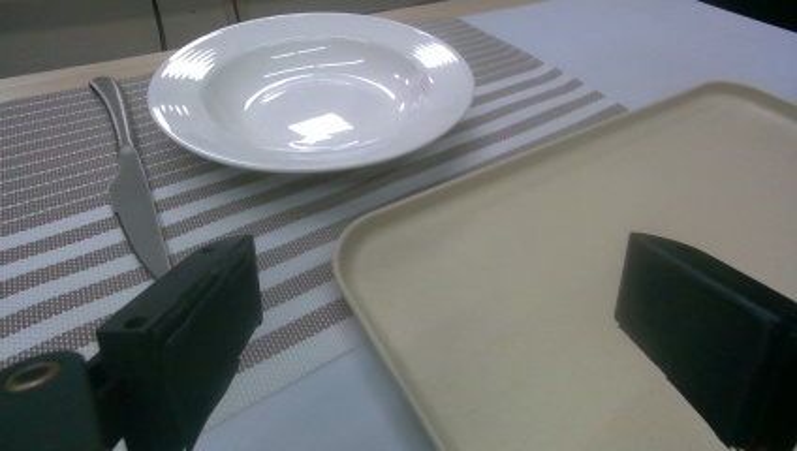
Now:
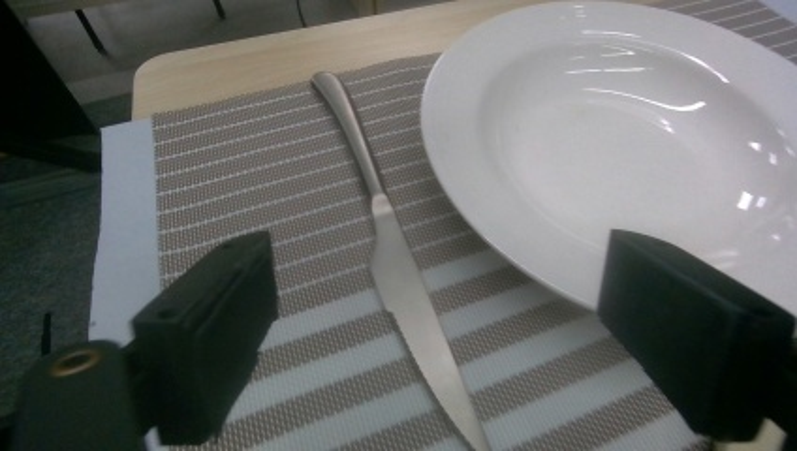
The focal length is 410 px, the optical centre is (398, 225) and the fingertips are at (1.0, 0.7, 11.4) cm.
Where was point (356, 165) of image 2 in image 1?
[115, 132]
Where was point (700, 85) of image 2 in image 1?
[357, 50]
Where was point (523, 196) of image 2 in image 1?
[245, 130]
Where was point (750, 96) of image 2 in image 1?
[384, 45]
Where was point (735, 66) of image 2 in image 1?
[371, 33]
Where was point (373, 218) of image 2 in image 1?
[119, 161]
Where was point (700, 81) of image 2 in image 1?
[356, 48]
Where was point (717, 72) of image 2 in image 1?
[360, 39]
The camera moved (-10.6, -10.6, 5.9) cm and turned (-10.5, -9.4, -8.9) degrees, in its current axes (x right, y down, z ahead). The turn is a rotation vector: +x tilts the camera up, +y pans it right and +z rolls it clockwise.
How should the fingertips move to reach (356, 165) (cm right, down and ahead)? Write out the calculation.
Same point in image 1: (115, 132)
Lens distortion: small
Corrected for the turn = (115, 132) rotated by (10.5, 9.4, 8.9) degrees = (212, 24)
Disparity in x = 212 − 356 = -144 px
Pixels from centre = 212 − 398 = -186 px
Depth = (focal length × move right − pixels from centre × move ahead) ÷ disparity = (410 × (-10.6) − (-186) × 5.9) ÷ (-144) = (-4346 − (-1097.4)) ÷ (-144) = -3248.6 ÷ (-144) = 22.6 cm
Right of the camera = (x − centre x) × depth ÷ focal length = (356 − 398) × 22.6 ÷ 410 = -2.3 cm
Down from the camera = (y − centre y) × depth ÷ focal length = (165 − 225) × 22.6 ÷ 410 = -3.3 cm
Offset = (right, down, depth) − fingertips = (-2.3, -3.3, 22.6) − (1.0, 0.7, 11.4) = (-3.3, -4.0, 11.2) cm
Would closing now pinch that exact spot? no
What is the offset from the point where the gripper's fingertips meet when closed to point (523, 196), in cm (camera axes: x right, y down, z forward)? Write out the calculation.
Same point in image 1: (245, 130)
Lens distortion: small
Corrected for the turn = (245, 130) rotated by (10.5, 9.4, 8.9) degrees = (333, 34)
Disparity in x = 333 − 523 = -190 px
Pixels from centre = 333 − 398 = -65 px
Depth = (focal length × move right − pixels from centre × move ahead) ÷ disparity = (410 × (-10.6) − (-65) × 5.9) ÷ (-190) = (-4346 − (-383.5)) ÷ (-190) = -3962.5 ÷ (-190) = 20.9 cm
Right of the camera = (x − centre x) × depth ÷ focal length = (523 − 398) × 20.9 ÷ 410 = 6.4 cm
Down from the camera = (y − centre y) × depth ÷ focal length = (196 − 225) × 20.9 ÷ 410 = -1.5 cm
Offset = (right, down, depth) − fingertips = (6.4, -1.5, 20.9) − (1.0, 0.7, 11.4) = (5.4, -2.2, 9.5) cm
Would closing now pinch that exact spot? no
